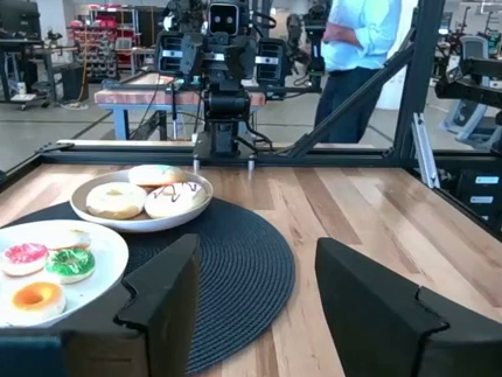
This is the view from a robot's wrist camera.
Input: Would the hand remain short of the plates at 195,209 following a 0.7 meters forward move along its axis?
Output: No.
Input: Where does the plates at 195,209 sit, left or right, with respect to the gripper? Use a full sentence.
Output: In the photo, the plates at 195,209 are found to the left of the gripper.
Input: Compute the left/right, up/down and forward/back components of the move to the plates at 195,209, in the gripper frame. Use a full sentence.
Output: In the end effector's own frame, reaching the plates at 195,209 takes a move of 0.058 meters to the left, 0.133 meters down and 0.353 meters forward.
